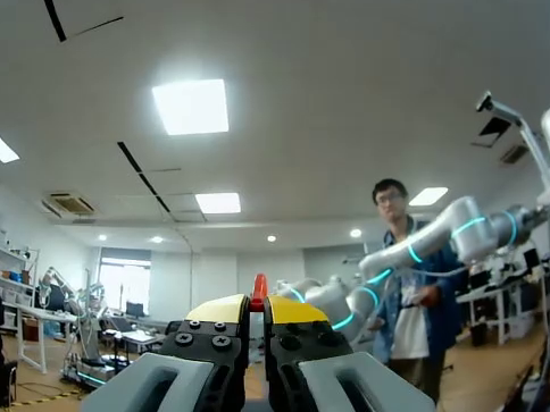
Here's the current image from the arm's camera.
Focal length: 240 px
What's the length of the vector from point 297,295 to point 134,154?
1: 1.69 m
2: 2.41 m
2
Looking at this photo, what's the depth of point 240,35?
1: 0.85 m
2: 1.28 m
2
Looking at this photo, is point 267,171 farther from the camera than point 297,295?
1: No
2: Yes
2
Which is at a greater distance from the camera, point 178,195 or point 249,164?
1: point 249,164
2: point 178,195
2
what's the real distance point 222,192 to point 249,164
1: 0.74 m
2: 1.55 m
1
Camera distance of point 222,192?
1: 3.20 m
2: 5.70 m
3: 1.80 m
1
